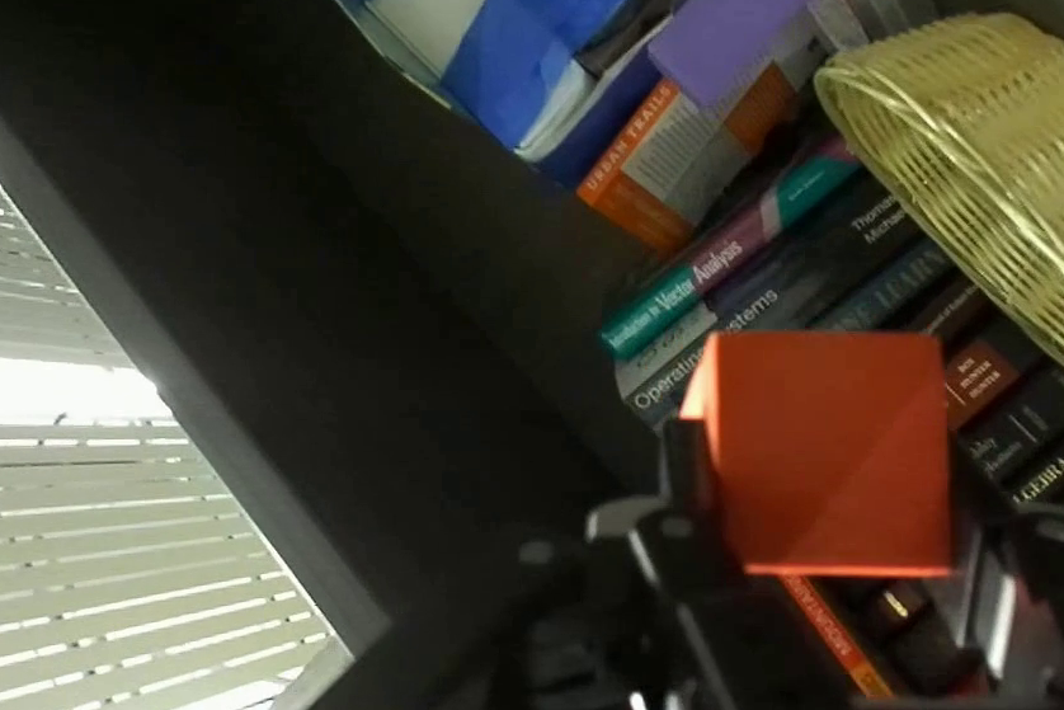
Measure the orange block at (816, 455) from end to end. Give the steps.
Real span ≈ 3.8 cm
Endpoints: (816, 333), (816, 574)
Span in the image = 574 - 333 = 241 px
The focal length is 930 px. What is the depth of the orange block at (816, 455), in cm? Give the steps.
Depth = focal length · real span / span in the image = 930 · 3.8 / 241 = 14.7 cm
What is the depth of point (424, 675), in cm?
9.5
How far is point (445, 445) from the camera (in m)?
0.539
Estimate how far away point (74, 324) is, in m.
4.530
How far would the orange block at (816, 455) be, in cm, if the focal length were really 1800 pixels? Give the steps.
Depth = focal length · real span / span in the image = 1800 · 3.8 / 241 = 28.4 cm
